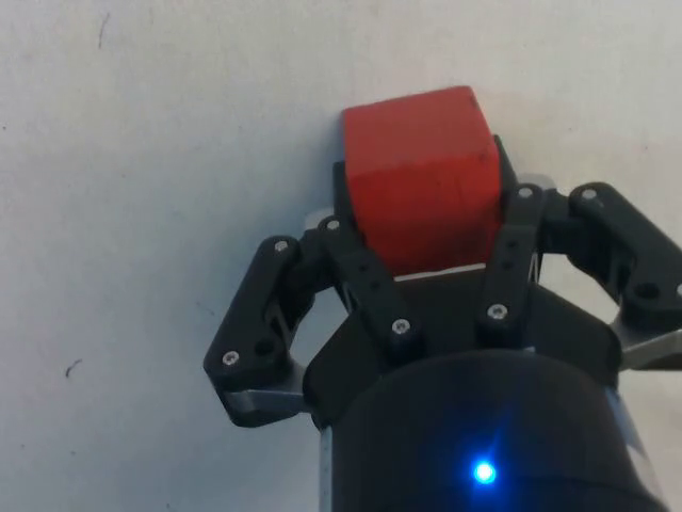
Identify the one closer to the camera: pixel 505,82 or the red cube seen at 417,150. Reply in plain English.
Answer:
When pixel 505,82 and the red cube seen at 417,150 are compared by distance to the camera, the closer is the red cube seen at 417,150.
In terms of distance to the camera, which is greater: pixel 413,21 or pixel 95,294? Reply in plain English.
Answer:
Of pixel 413,21 and pixel 95,294, the camera is farther from pixel 95,294.
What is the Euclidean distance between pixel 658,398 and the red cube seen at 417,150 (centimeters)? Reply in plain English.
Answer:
As the crow flies, pixel 658,398 to the red cube seen at 417,150 is 24.7cm.
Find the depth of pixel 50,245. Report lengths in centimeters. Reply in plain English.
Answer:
The range from the camera to pixel 50,245 is 27.9cm.
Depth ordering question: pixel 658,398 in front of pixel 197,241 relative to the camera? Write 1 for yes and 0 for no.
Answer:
0
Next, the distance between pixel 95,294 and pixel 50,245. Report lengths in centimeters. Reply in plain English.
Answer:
The straight-line distance between pixel 95,294 and pixel 50,245 is 3.1cm.
